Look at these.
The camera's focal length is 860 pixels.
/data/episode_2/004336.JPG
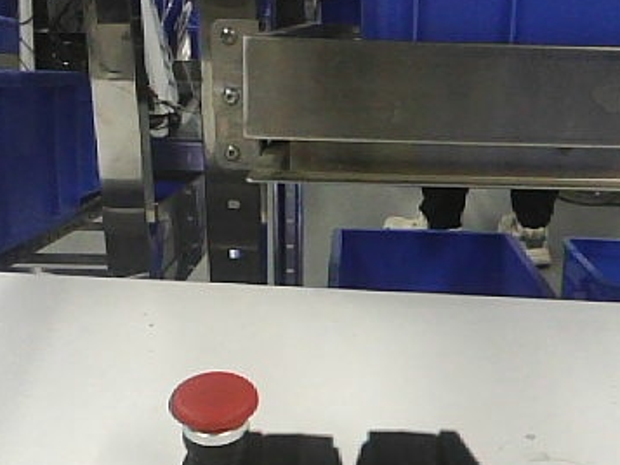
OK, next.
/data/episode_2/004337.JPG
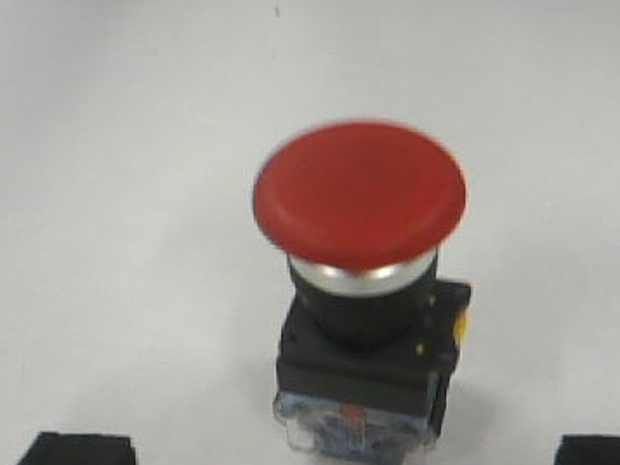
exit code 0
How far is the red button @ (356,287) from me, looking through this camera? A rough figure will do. Around 13 centimetres.
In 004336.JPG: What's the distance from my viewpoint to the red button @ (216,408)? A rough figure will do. 36 centimetres from the camera.
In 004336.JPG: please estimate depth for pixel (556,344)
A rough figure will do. Roughly 54 centimetres from the viewpoint.
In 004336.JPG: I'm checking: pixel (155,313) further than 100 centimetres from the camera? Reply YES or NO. NO.
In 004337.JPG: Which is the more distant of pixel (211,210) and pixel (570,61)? Probably pixel (570,61).
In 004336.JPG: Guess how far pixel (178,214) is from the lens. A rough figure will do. Close to 90 centimetres.
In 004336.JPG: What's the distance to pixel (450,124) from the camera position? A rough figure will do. It's roughly 60 centimetres from the lens.
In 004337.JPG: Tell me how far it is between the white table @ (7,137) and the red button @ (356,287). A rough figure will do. Roughly 20 centimetres.
